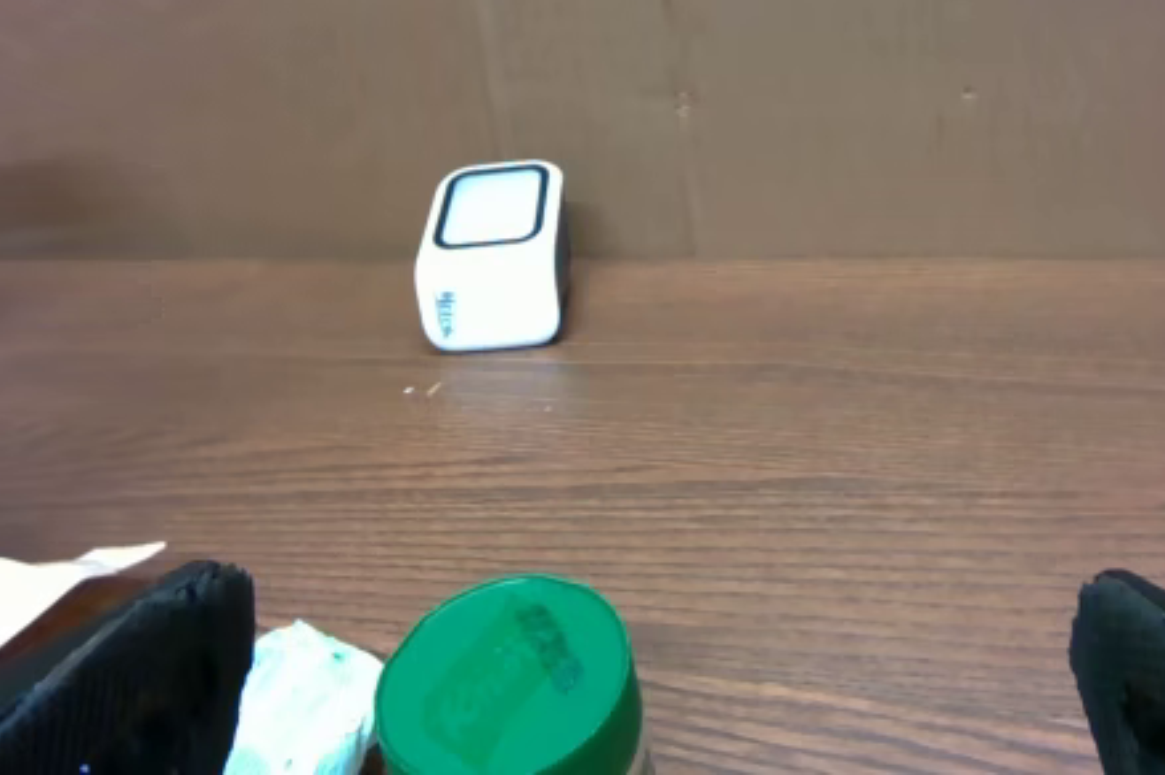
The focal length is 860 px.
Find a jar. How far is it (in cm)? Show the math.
Position in the image: (505, 699)
Edge pixels: (380, 675), (635, 675)
Apparent span = 635 - 380 = 255 px
True span: about 6.6 cm
Depth = focal length * true span / apparent span = 860 * 6.6 / 255 = 22.3 cm
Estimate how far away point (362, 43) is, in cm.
66.0
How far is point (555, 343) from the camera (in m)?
0.556
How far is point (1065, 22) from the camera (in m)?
0.524
